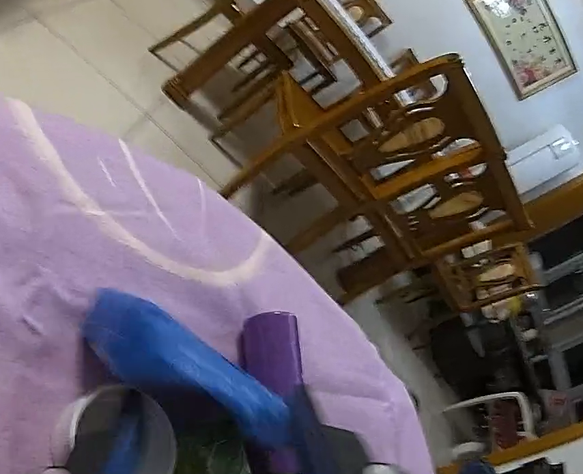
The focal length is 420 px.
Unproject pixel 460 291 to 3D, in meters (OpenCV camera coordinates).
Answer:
(1.170, 0.338, 2.720)

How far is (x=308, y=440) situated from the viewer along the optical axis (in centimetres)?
9.0

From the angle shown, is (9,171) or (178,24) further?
(178,24)

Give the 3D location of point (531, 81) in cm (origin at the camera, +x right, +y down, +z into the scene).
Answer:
(206.6, -135.6, 298.6)

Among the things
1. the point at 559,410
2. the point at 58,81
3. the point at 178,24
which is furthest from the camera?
the point at 559,410

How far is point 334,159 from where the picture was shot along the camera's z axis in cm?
142.4

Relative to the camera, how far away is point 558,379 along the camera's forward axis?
4136mm

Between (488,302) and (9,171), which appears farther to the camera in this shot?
(488,302)

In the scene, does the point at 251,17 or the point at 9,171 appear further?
the point at 251,17

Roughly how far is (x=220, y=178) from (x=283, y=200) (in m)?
0.456

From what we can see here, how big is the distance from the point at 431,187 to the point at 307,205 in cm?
77.4

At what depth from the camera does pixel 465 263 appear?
2805 mm

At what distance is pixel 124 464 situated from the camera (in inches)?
3.10

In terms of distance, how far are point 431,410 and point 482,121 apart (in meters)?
2.160

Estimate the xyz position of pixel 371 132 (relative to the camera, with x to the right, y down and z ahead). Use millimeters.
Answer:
(279, -359, 1408)

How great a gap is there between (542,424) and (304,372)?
4.393m

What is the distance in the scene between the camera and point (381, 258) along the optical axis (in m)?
2.102

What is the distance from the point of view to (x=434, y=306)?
315.7 cm

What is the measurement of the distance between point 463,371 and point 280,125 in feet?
8.579

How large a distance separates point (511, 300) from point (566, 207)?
112.5cm

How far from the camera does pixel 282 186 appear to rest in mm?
2066

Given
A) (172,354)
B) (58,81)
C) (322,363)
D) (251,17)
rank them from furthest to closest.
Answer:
(251,17), (58,81), (322,363), (172,354)

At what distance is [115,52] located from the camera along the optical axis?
1536 millimetres
